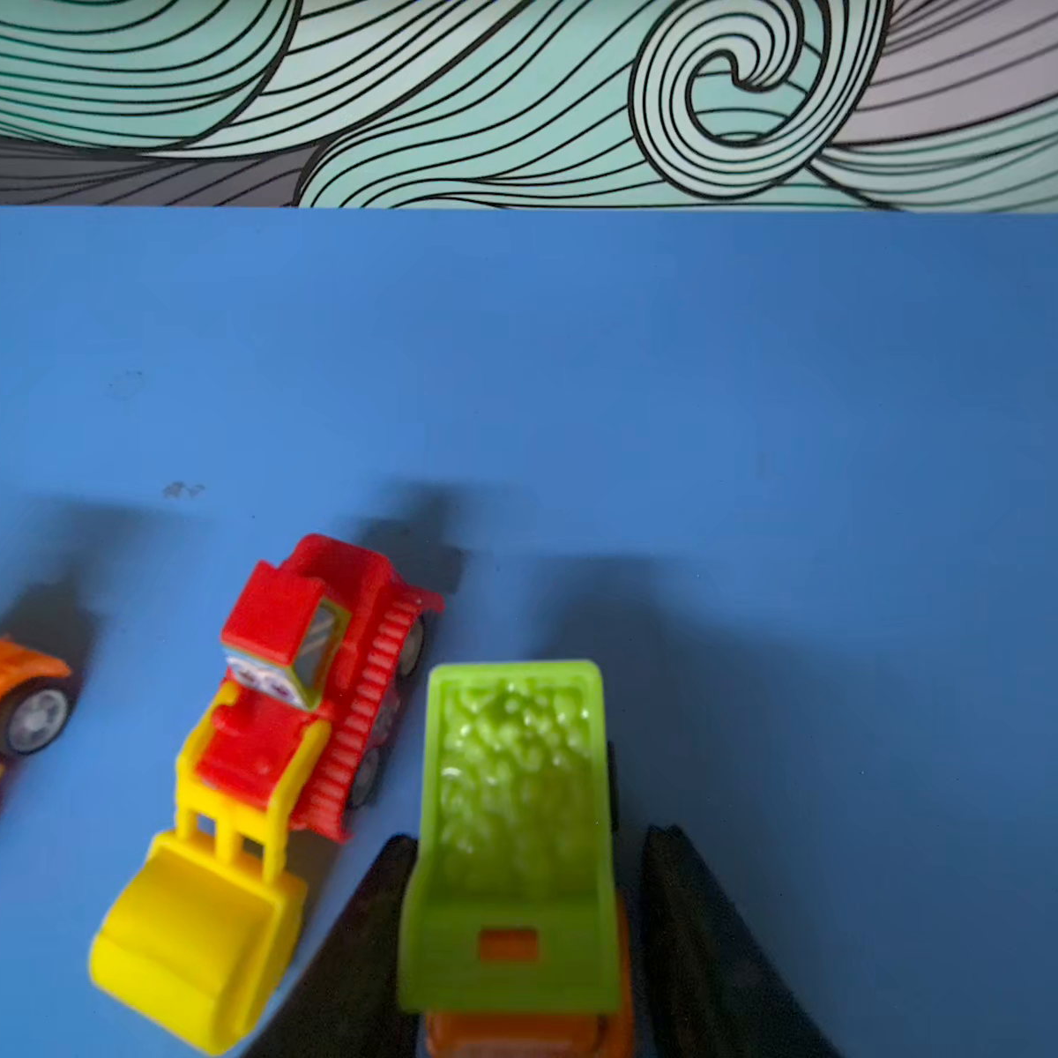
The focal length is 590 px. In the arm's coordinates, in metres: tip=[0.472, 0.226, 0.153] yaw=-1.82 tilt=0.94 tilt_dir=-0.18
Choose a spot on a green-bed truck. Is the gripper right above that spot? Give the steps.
Green-bed truck: pixel (514, 808)
Spot straight below the gripper: (526, 860)
Offset right in the picture: about -0.001 m
Offset up in the picture: about 0.006 m
Picture right, in the arm's axes = (cos(yaw), sin(yaw)) = (cos(-1.82), sin(-1.82)) = (-0.247, -0.969)
Picture up, in the arm's axes = (-sin(yaw), cos(yaw)) = (0.969, -0.247)
Move = offset right * picture right + offset up * picture up = -0.001 * (-0.247, -0.969) + 0.006 * (0.969, -0.247) = (0.006, -0.001) m
New position = tip + move = (0.472, 0.226) + (0.006, -0.001) = (0.478, 0.225) m
Length of the move = sqrt(0.006^2 + (-0.001)^2) = 0.006 m
Lined up (within 0.02 m)? 0.006 < 0.02, so yes
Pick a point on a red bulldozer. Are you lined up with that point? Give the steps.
Red bulldozer: pixel (302, 676)
Spot straight below the gripper: (526, 860)
Offset right in the picture: about -0.034 m
Offset up in the picture: about 0.023 m
Picture right, in the arm's axes = (cos(yaw), sin(yaw)) = (cos(-1.82), sin(-1.82)) = (-0.247, -0.969)
Picture up, in the arm's axes = (-sin(yaw), cos(yaw)) = (0.969, -0.247)
Move = offset right * picture right + offset up * picture up = -0.034 * (-0.247, -0.969) + 0.023 * (0.969, -0.247) = (0.031, 0.027) m
New position = tip + move = (0.472, 0.226) + (0.031, 0.027) = (0.503, 0.253) m
Length of the move = sqrt(0.031^2 + 0.027^2) = 0.041 m
Lined up (within 0.02 m)? 0.041 >= 0.02, so no
